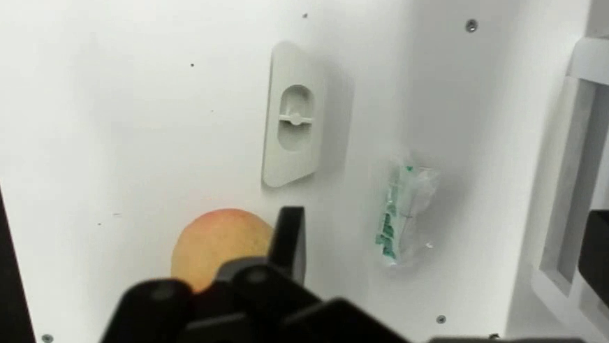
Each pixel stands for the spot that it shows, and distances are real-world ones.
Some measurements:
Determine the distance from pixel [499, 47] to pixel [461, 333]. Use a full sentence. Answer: A string stretched from pixel [499, 47] to pixel [461, 333] would measure 227 mm.
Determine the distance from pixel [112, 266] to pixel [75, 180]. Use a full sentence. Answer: A string stretched from pixel [112, 266] to pixel [75, 180] would measure 65 mm.
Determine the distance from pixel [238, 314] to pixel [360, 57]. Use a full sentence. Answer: A string stretched from pixel [238, 314] to pixel [360, 57] would measure 249 mm.
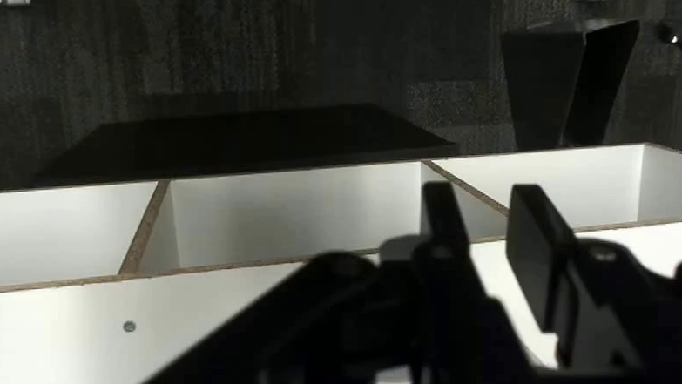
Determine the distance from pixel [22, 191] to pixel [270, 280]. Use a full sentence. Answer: A string stretched from pixel [22, 191] to pixel [270, 280] would measure 387 mm.
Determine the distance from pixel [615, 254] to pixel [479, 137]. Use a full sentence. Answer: A string stretched from pixel [615, 254] to pixel [479, 137] would measure 1185 mm.
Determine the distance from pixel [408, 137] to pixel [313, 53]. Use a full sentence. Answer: A string stretched from pixel [408, 137] to pixel [313, 53] would measure 397 mm.
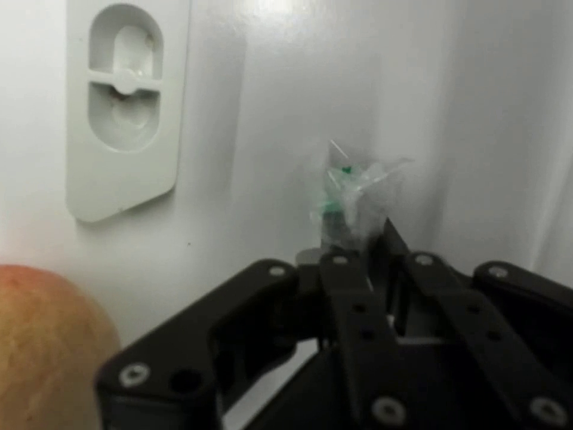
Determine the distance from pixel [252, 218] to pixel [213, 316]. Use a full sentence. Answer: A string stretched from pixel [252, 218] to pixel [213, 316] would measure 76 mm.
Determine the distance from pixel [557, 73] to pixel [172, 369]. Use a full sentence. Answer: A string stretched from pixel [557, 73] to pixel [172, 369] would measure 179 mm.
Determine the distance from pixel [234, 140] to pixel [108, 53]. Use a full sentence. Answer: A string stretched from pixel [234, 140] to pixel [108, 53] would measure 50 mm.
